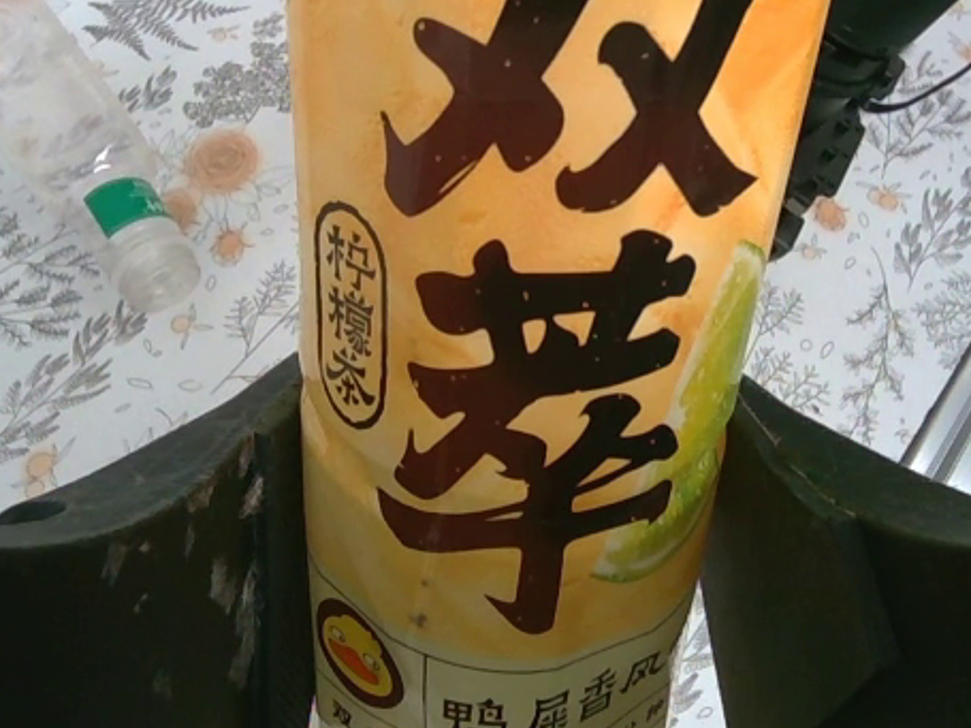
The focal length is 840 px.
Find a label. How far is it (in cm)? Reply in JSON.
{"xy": [120, 203], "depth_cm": 39.6}
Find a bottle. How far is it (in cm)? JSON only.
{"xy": [16, 65], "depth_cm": 45.4}
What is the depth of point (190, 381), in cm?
41.2
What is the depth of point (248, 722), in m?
0.092
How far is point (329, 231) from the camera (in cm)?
8.6
